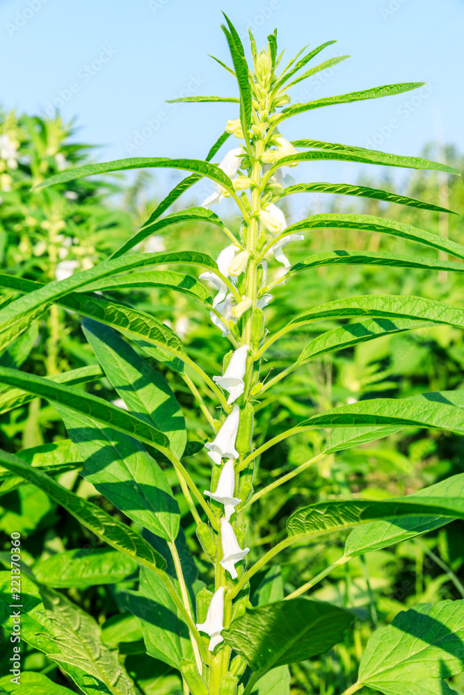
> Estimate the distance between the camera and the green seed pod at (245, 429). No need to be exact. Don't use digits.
thirty-six centimetres
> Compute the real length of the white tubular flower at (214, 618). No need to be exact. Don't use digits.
three centimetres
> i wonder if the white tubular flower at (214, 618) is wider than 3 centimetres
nope
